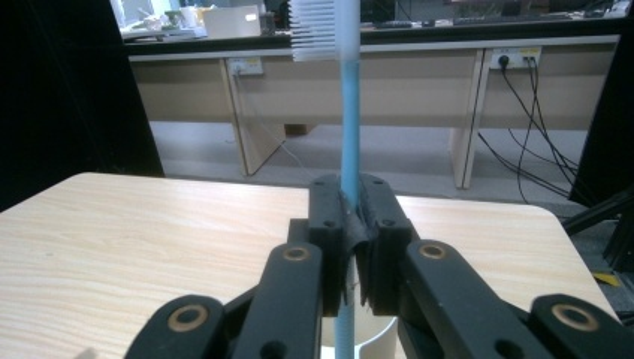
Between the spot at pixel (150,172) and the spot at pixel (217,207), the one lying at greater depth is the spot at pixel (150,172).
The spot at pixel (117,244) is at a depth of 1.4 feet.
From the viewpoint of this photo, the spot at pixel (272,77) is 5.3 feet away.
